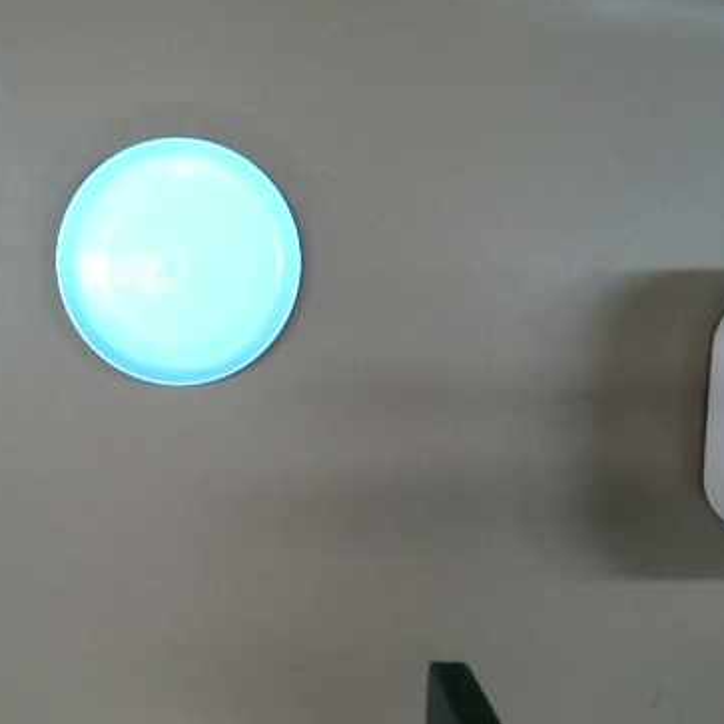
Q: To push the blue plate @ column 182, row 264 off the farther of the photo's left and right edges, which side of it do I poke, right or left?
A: left
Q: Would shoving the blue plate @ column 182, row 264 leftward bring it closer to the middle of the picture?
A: no
